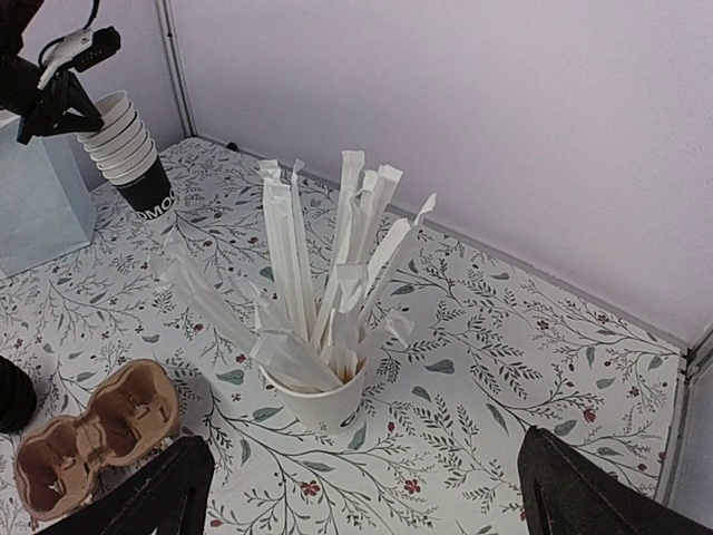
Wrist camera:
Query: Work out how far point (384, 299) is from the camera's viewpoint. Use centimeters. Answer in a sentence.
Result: From where the picture was taken, point (384, 299) is about 46.1 cm away.
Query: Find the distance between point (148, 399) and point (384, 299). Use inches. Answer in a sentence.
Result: Point (384, 299) lies at a distance from point (148, 399) of about 11.8 in.
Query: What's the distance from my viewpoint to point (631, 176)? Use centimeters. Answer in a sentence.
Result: Point (631, 176) is at a depth of 35.2 cm.
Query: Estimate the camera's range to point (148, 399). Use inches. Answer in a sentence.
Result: The camera sees point (148, 399) at a depth of 13.8 in.
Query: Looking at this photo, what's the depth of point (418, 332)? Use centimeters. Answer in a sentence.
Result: In this image, the depth of point (418, 332) is roughly 42.3 cm.
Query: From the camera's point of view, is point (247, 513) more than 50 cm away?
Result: Nope
